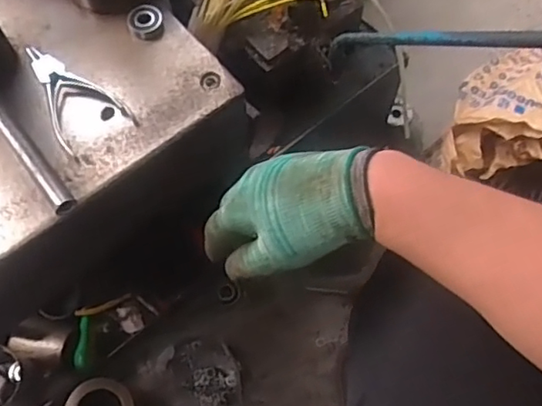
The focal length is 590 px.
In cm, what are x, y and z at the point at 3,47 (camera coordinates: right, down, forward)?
(-26.1, -15.1, 57.0)

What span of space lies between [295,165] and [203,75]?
20.5cm

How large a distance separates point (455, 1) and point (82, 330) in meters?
0.953

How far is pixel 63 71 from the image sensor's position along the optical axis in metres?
0.567

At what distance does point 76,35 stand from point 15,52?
6.3 cm

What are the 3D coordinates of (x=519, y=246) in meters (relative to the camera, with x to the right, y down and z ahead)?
(0.146, 0.026, 0.349)

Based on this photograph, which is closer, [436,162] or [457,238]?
[457,238]

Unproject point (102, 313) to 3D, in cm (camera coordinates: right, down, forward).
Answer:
(-26.5, 17.5, 91.5)

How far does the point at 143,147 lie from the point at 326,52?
28.1 cm

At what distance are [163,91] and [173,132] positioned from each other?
5.1 cm

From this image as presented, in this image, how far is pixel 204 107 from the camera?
566mm

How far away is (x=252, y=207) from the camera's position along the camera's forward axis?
42.5cm

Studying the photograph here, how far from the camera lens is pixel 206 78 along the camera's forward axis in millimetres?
582

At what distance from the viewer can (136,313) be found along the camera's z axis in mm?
917

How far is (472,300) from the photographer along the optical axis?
395 mm

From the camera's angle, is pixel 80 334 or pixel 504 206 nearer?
pixel 504 206

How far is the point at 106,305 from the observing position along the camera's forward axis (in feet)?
2.957

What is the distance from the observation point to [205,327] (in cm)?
90.9

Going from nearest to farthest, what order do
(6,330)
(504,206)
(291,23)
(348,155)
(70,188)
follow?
(504,206), (348,155), (70,188), (291,23), (6,330)

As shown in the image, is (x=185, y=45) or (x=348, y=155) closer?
(x=348, y=155)

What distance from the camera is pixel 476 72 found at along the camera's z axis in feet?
3.046

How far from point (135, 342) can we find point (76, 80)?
1.552ft

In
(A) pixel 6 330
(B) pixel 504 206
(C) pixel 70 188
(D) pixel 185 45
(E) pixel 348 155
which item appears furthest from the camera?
(A) pixel 6 330
